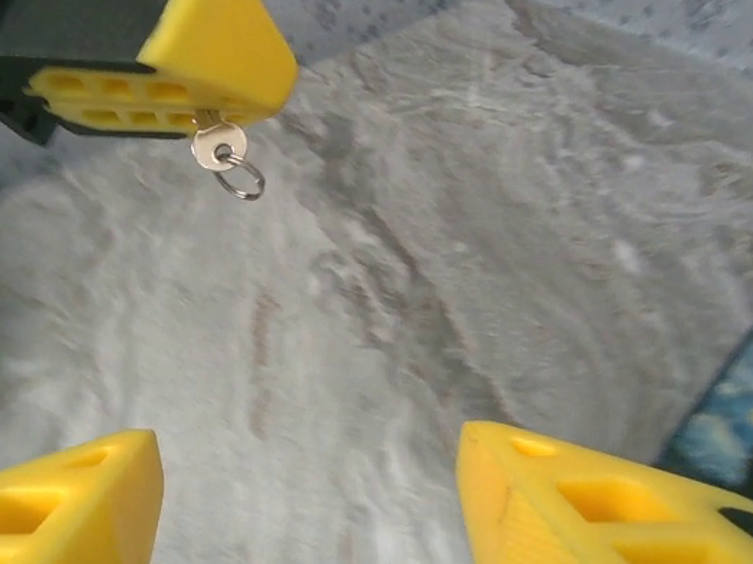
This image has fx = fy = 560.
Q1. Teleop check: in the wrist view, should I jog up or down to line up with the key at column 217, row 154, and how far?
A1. In the wrist view, the vertical jog that puts the tool tip in line with the key at column 217, row 154 is 3 cm up.

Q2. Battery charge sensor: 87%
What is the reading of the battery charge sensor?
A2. 87%

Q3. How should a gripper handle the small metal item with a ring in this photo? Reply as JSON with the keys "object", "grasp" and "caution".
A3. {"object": "key with a ring", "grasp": "pinch the flat round head firmly between the fingertips", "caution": "the loose ring can swing or snag, so move slowly"}

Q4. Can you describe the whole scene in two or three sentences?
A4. A grey, marble-patterned surface with darker veins fills most of the view, with yellow gripper fingers at the bottom corners. At the upper left, a yellow and black piece holds a small silver key with a metal ring. A blue patterned area shows at the right edge, and a speckled surface runs along the top.

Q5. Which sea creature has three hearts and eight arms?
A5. The octopus has three hearts and eight arms.

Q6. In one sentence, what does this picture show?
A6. It shows a silver key on a ring by a yellow and black piece above a grey marbled surface, with yellow gripper fingers in the foreground.

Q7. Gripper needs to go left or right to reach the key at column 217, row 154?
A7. For alignment with the key at column 217, row 154, the direction of travel is left.

